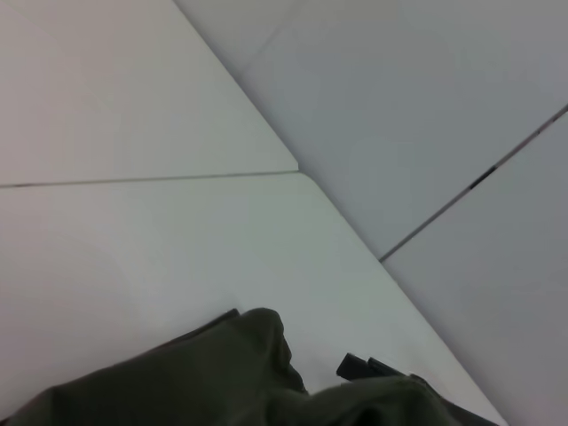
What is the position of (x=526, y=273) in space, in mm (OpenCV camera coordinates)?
(320, 74, 702)

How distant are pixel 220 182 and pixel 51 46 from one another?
9.38 inches

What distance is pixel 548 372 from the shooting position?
0.701m

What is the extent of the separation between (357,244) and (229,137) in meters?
0.239

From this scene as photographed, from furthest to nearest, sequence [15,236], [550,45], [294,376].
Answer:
[550,45], [294,376], [15,236]

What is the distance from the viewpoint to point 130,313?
423mm

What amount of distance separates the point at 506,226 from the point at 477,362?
19.2cm

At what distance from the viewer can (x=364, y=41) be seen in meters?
0.780

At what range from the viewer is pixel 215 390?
402 mm

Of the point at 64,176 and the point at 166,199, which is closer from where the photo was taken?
the point at 64,176

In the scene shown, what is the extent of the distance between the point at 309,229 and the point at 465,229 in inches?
8.35

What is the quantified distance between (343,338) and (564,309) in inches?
11.84

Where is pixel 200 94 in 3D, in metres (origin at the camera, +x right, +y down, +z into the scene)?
(-0.111, -0.174, 0.774)

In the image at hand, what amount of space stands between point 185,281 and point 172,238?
0.052m

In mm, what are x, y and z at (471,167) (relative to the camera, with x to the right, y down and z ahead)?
(257, -65, 722)

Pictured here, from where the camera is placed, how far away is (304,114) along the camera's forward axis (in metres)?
0.843

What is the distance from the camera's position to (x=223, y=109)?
791mm

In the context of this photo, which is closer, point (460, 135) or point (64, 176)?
point (64, 176)

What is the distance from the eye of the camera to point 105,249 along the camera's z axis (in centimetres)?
45.1

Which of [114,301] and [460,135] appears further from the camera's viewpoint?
[460,135]

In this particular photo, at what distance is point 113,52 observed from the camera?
68.8cm

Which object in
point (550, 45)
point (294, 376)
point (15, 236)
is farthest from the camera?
point (550, 45)

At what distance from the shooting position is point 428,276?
0.767m
